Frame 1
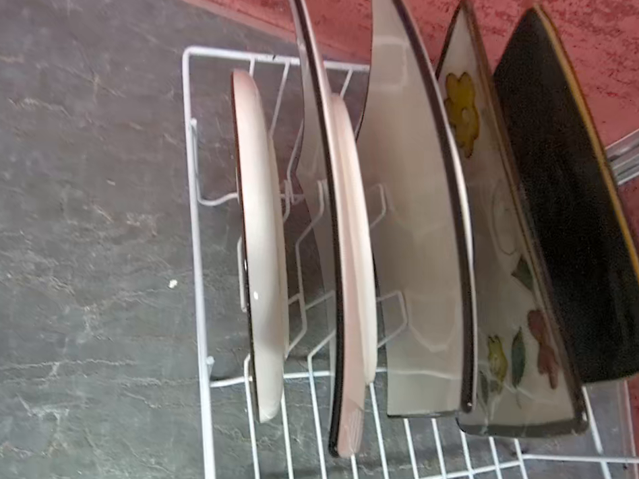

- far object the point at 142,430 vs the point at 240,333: The point at 240,333
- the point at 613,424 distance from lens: 0.483m
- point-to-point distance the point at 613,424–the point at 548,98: 0.345m
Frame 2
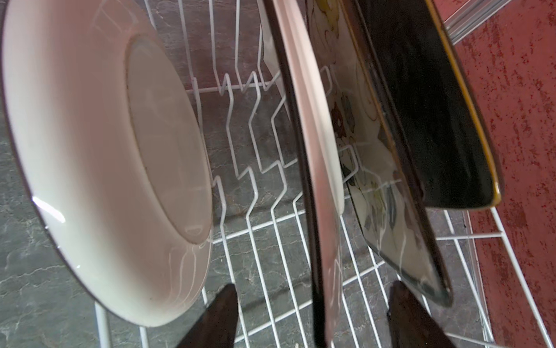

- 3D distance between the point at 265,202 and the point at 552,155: 0.399m
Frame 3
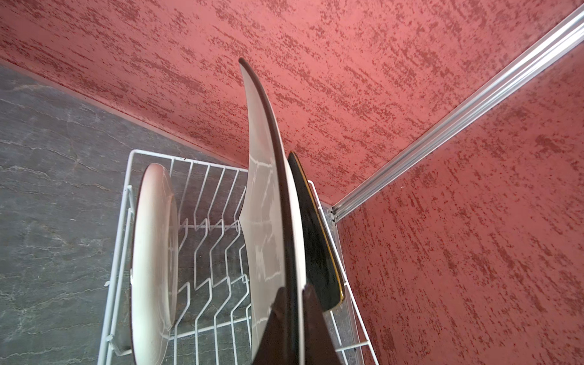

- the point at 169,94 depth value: 0.426m
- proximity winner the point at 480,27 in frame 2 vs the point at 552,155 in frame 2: The point at 552,155 in frame 2
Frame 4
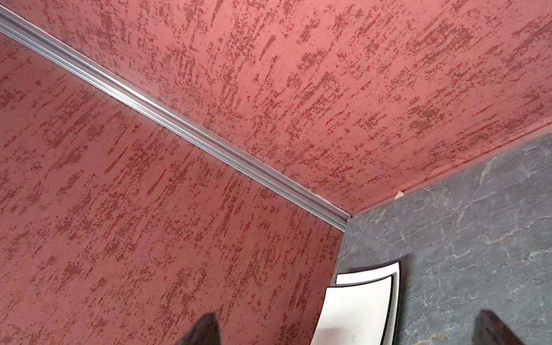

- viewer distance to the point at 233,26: 0.524m
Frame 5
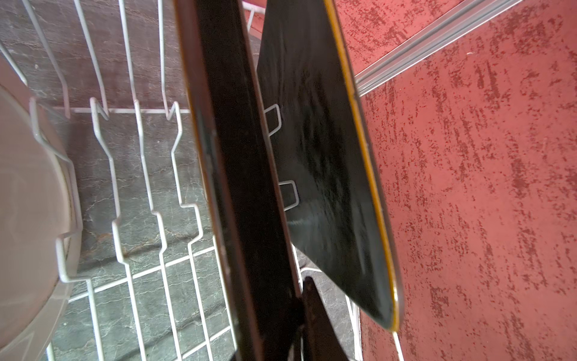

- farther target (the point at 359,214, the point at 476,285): The point at 476,285
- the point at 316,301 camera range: 0.068m
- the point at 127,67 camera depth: 0.225m
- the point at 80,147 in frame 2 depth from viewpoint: 0.101m
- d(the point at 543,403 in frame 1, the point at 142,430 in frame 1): 0.255m
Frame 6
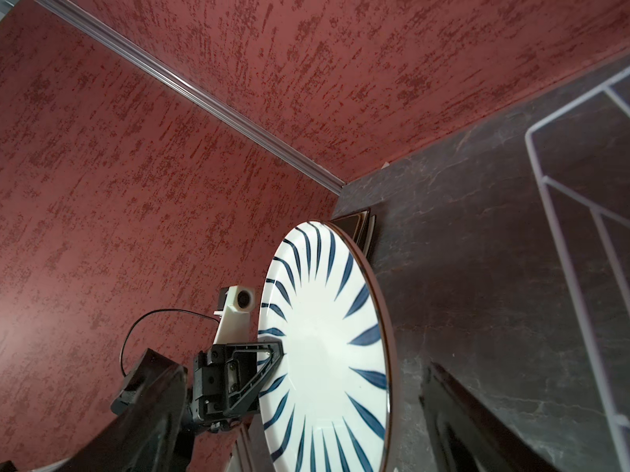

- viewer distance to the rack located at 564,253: 0.279m
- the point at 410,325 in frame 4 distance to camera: 0.493m
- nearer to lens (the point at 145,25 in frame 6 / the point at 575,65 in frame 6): The point at 575,65 in frame 6
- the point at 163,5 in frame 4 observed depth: 0.553m
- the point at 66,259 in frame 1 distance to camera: 0.332m
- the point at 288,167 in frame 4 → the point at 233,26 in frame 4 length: 0.377m
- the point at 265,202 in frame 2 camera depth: 0.303m
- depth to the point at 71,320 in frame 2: 0.247m
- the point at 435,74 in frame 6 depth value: 0.437m
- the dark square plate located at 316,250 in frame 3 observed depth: 0.269m
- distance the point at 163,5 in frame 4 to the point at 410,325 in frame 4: 0.602m
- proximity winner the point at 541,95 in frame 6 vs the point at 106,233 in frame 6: The point at 541,95 in frame 6
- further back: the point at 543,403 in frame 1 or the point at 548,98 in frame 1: The point at 548,98 in frame 1
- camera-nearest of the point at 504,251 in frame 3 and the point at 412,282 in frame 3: The point at 504,251 in frame 3
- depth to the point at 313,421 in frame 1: 0.365m
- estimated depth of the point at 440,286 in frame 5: 0.320m
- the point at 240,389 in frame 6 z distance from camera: 0.278m
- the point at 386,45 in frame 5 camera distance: 0.392m
